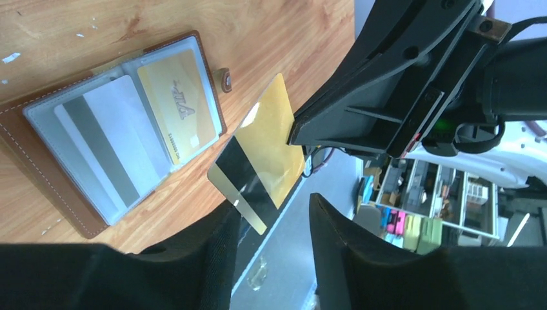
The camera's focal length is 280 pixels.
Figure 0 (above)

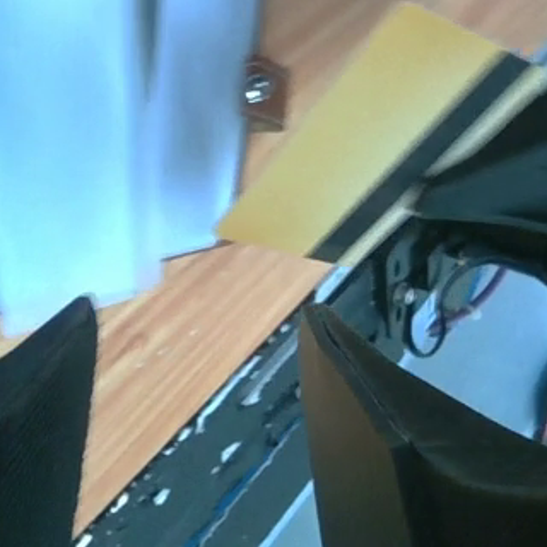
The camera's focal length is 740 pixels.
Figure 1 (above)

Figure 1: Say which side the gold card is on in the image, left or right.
right
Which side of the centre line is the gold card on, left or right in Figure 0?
left
